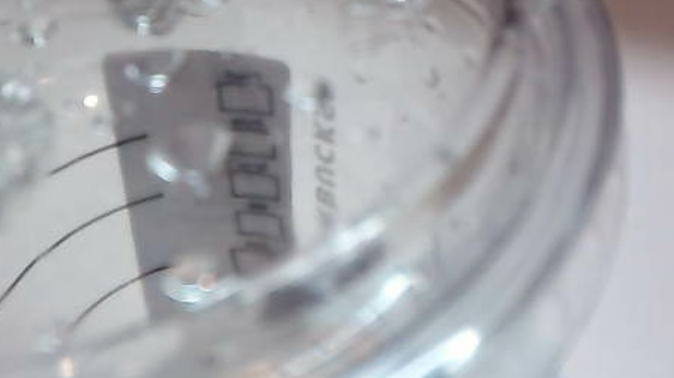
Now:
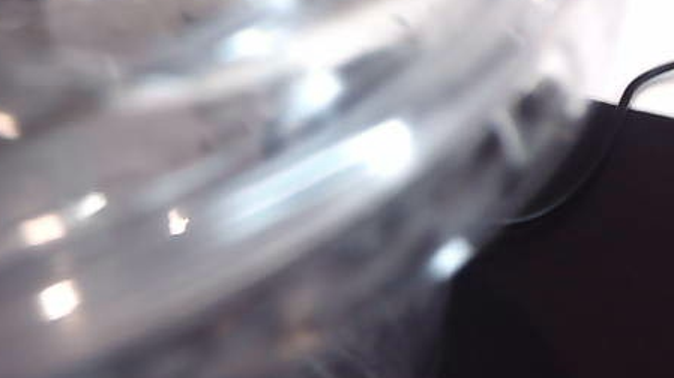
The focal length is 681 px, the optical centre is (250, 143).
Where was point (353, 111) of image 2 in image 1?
out of view
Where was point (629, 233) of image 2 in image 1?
out of view
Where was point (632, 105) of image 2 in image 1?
out of view
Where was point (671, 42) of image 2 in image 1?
out of view
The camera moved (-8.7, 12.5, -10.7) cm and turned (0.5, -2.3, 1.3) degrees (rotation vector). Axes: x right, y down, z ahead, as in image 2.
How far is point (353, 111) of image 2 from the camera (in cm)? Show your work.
Match in image 1: out of view, so can't triangulate
Estimated depth: about 23.1 cm
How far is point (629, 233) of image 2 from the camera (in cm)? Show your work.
Match in image 1: out of view, so can't triangulate
Estimated depth: about 16.9 cm
